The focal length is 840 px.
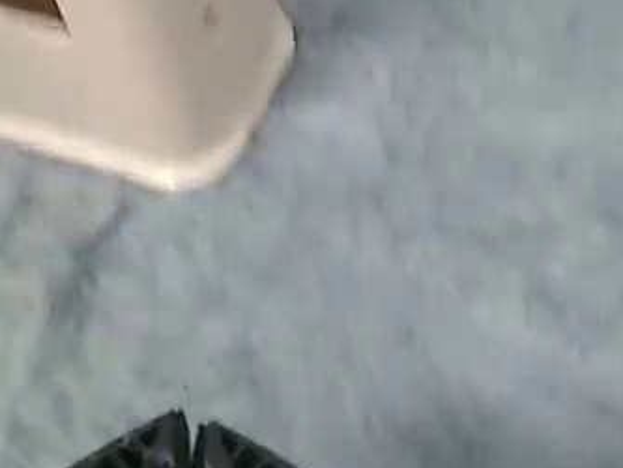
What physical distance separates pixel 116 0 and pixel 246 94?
64 millimetres

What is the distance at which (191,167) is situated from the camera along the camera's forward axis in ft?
0.769

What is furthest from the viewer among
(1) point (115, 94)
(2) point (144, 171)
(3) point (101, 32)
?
(2) point (144, 171)

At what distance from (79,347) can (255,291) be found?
0.048 m

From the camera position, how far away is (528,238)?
220 mm

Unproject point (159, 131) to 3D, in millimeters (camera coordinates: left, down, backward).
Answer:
(40, -27, -223)

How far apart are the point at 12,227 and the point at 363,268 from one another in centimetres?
10.0

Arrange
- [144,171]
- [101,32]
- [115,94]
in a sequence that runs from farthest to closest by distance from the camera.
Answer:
[144,171] > [115,94] > [101,32]

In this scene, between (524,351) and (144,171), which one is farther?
(144,171)

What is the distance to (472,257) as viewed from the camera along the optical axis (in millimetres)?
219

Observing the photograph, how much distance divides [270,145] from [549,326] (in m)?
0.091

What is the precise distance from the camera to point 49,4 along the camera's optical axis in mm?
198

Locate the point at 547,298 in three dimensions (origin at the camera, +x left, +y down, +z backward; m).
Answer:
(-0.058, 0.016, -0.211)

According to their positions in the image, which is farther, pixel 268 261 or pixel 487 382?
pixel 268 261

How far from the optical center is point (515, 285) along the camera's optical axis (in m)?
0.214

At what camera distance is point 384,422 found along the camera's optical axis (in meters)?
0.198

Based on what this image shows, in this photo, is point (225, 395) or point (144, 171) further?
point (144, 171)

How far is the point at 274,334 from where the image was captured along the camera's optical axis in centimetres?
21.2

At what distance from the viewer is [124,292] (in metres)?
0.221

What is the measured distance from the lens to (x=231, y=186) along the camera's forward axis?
0.773 ft

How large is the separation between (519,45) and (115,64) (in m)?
0.118

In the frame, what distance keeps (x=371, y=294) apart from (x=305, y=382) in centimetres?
2.9

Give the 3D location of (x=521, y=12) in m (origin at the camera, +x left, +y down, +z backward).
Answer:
(-0.061, -0.065, -0.259)
